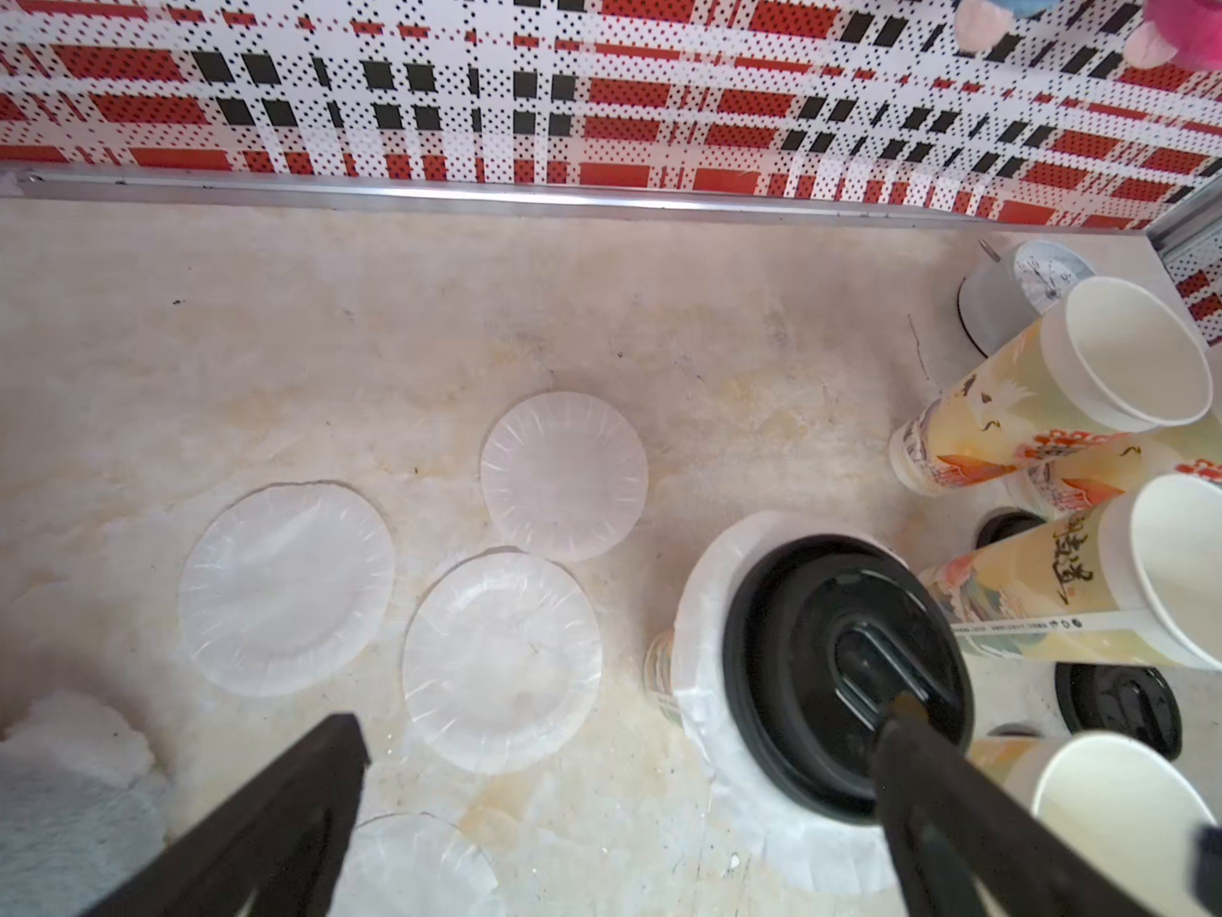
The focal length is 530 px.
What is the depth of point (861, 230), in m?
0.529
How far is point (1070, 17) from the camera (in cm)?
43.4
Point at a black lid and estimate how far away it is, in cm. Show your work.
Pixel: (835, 637)
Opposite edges: (748, 746), (929, 598)
Apparent size = sqrt((929 - 748)^2 + (746 - 598)^2) = 234 px
Real size: about 8.1 cm
Depth = focal length * real size / apparent size = 530 * 8.1 / 234 = 18.3 cm
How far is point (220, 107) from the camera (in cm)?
40.3
